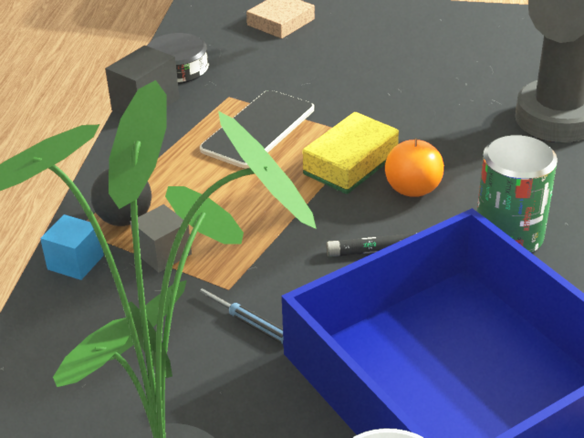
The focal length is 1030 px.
**which is deeper the box at pixel (280,16) or the can at pixel (517,188)
Reply in plain English.**
Of the two, the box at pixel (280,16) and the can at pixel (517,188), the farther is the box.

**which is deeper the cube at pixel (71,247) or the block at pixel (140,75)
Reply in plain English.**
Of the two, the cube at pixel (71,247) and the block at pixel (140,75), the farther is the block.

**which is deeper the point at (523,151) or the point at (553,141)
Reply in plain English.**
Of the two, the point at (523,151) and the point at (553,141), the farther is the point at (553,141).

**which is deeper the point at (521,291) or the point at (33,162)
Reply in plain English.**
Of the two, the point at (521,291) and the point at (33,162), the farther is the point at (521,291).

**which is deeper the point at (522,221) or the point at (439,423)
Reply in plain English.**
Of the two, the point at (522,221) and the point at (439,423), the farther is the point at (522,221).

**Say the depth of the point at (443,15). Reply in plain English.**
From where the picture was taken, the point at (443,15) is about 151.4 cm away.

